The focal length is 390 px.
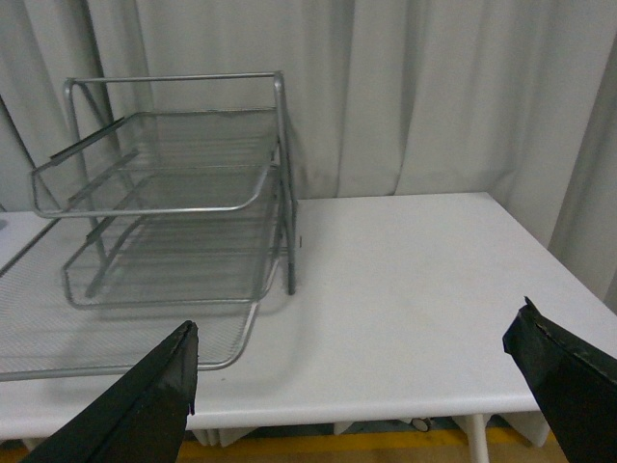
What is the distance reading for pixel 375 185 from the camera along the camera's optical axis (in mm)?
750

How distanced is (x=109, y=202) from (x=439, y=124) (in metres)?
0.55

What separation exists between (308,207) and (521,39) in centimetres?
45.0

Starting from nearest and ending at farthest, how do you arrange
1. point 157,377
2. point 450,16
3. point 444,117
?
1. point 157,377
2. point 450,16
3. point 444,117

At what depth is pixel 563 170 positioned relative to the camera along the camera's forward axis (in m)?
0.68

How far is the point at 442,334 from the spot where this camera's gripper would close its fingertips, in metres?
0.40

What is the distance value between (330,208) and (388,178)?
12.6 centimetres

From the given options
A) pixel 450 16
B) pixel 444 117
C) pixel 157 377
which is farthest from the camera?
pixel 444 117

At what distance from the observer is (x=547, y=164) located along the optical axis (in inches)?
26.90

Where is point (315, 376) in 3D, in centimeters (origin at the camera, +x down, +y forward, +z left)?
(14.9, 40.6, -0.7)

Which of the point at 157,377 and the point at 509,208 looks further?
the point at 509,208

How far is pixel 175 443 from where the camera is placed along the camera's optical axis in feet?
0.28

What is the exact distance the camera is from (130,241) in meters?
0.64

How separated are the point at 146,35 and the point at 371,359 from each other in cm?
57.4

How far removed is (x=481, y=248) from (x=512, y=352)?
0.56 m

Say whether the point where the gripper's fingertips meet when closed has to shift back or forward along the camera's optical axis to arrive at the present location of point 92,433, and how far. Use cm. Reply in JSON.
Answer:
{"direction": "back", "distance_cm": 3.6}

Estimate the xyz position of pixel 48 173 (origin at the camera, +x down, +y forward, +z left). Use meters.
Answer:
(-0.081, 0.489, 0.335)

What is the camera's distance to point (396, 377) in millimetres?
402

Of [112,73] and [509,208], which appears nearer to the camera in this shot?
[112,73]

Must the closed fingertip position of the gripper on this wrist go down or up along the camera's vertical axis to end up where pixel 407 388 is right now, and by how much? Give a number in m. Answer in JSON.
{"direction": "down", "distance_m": 0.133}

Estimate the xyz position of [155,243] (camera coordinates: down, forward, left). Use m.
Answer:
(0.012, 0.634, 0.254)

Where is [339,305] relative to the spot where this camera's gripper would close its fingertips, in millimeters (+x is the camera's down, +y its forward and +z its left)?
(68, 404, -32)

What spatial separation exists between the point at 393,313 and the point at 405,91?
1.271 feet

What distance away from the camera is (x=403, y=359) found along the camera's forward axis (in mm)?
424

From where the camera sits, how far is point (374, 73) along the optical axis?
63.1 cm

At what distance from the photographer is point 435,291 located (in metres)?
0.52
